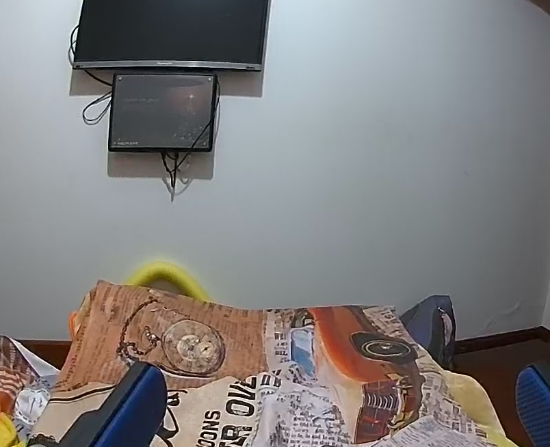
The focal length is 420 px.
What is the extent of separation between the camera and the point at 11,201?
4.785 ft

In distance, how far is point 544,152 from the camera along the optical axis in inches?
74.74

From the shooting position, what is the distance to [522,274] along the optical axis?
6.531 feet

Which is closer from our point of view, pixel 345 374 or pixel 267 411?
pixel 267 411

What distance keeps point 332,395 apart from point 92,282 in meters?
1.270

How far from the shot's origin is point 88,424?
84 mm

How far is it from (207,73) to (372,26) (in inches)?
28.62

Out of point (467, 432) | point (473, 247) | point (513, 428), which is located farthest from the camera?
point (473, 247)

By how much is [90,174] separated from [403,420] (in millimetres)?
1401

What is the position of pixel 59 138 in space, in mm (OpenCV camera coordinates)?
(-851, -334, 1468)

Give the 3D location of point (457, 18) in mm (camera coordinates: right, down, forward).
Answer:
(824, -995, 1688)

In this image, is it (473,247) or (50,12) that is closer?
(50,12)

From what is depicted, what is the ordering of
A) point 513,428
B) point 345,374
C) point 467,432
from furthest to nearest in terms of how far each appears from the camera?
point 513,428 → point 345,374 → point 467,432

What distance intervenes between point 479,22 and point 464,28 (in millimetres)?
107

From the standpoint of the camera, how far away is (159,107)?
4.783 ft

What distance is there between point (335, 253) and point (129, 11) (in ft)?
4.222

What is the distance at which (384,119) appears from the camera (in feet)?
5.580

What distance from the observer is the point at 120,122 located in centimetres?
143.7

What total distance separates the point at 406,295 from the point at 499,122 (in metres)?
0.974

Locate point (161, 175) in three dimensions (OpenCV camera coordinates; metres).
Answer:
(-0.439, -0.185, 1.570)

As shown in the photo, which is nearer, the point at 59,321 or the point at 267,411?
the point at 267,411

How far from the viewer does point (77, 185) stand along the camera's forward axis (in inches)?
59.48

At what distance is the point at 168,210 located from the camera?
62.77 inches
